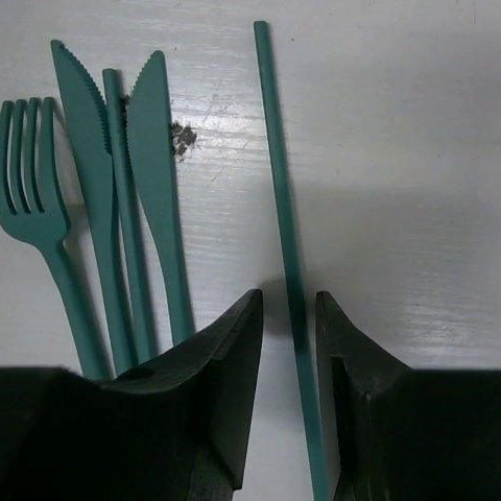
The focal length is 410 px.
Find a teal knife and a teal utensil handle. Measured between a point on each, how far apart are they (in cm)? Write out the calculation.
Teal knife: pixel (149, 114), depth: about 13.3 cm
Teal utensil handle: pixel (77, 307), depth: about 15.1 cm
Gap across the image: about 7.4 cm
Depth gap = 15.1 - 13.3 = 1.8 cm
Distance = sqrt(gap across the image^2 + depth gap^2) = sqrt(7.4^2 + 1.8^2) = 7.6 cm
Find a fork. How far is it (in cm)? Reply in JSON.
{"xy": [26, 197], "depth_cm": 13.1}
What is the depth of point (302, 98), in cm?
13.1
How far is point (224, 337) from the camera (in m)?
0.098
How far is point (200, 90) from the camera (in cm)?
13.1
